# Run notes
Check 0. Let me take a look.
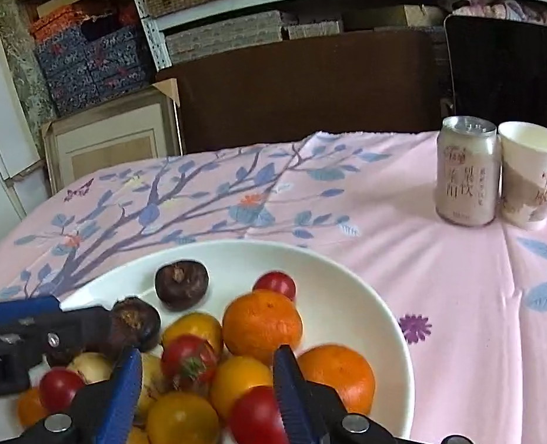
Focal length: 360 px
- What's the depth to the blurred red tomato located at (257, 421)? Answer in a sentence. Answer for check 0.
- The depth of the blurred red tomato located at (257, 421) is 124 millimetres.
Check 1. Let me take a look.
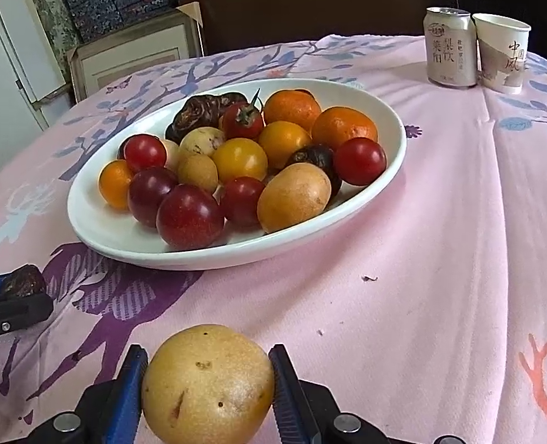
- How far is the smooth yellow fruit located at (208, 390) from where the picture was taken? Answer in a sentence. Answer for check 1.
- The camera's distance to the smooth yellow fruit located at (208, 390) comes out to 89 millimetres.
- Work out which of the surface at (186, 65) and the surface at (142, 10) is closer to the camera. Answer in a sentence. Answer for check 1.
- Between the surface at (186, 65) and the surface at (142, 10), the lens is nearest to the surface at (186, 65).
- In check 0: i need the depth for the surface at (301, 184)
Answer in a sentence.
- In camera coordinates, the surface at (301, 184) has a depth of 430 millimetres.
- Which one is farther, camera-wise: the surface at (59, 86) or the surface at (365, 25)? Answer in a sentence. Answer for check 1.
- Between the surface at (59, 86) and the surface at (365, 25), the one lying at greater depth is the surface at (59, 86).
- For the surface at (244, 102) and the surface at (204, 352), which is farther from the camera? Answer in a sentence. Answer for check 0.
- Comparing how far the surface at (244, 102) and the surface at (204, 352) are from the camera, the farther is the surface at (244, 102).
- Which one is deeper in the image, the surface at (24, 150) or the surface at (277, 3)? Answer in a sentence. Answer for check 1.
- When the surface at (277, 3) and the surface at (24, 150) are compared by camera distance, the farther is the surface at (277, 3).
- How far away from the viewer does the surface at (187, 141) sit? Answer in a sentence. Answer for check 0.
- The camera's distance to the surface at (187, 141) comes out to 1194 millimetres.
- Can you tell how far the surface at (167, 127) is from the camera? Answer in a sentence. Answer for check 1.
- The estimated depth of the surface at (167, 127) from the camera is 347 millimetres.
